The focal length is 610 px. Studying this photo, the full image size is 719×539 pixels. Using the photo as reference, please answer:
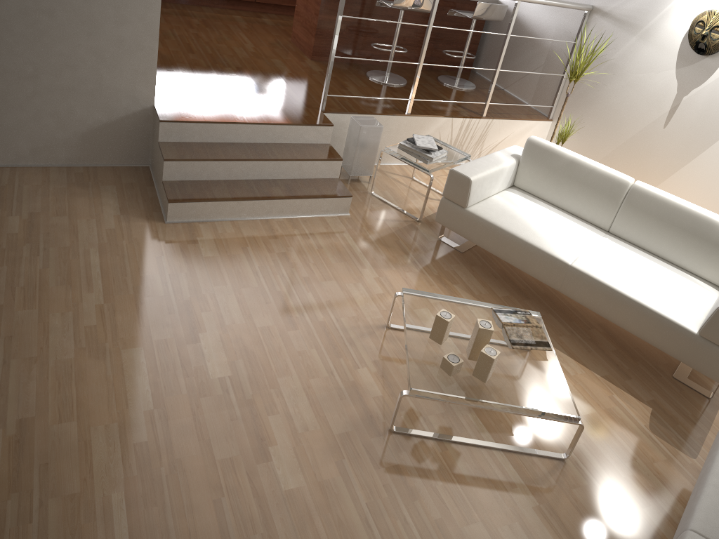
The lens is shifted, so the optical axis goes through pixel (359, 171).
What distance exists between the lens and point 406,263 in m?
3.81

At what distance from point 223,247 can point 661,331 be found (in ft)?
7.92

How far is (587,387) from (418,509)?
49.0 inches

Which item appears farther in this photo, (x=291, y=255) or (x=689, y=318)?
(x=291, y=255)

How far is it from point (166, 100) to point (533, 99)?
3.42m

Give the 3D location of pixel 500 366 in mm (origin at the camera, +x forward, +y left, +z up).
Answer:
(2742, -628, -872)

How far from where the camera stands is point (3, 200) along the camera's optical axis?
3550 mm

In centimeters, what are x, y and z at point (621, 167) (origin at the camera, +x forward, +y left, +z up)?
(496, -211, 3)

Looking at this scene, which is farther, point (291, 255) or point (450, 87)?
point (450, 87)

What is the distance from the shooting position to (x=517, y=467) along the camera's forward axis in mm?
2574

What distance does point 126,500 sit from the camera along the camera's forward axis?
2.11 meters

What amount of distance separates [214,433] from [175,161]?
6.03 ft

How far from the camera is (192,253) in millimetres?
3460

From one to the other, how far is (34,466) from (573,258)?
9.03 feet

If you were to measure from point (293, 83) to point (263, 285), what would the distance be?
2211 mm

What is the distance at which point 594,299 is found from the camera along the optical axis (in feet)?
11.1

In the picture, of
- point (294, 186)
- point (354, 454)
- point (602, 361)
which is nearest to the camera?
point (354, 454)

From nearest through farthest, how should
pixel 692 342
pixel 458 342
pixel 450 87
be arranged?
1. pixel 458 342
2. pixel 692 342
3. pixel 450 87

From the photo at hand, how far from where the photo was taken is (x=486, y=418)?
2785 millimetres

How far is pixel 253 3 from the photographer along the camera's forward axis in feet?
23.2

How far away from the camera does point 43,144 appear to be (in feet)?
12.9

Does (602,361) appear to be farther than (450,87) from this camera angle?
No

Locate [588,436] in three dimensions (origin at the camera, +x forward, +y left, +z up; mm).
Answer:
(2812, -1048, -1216)
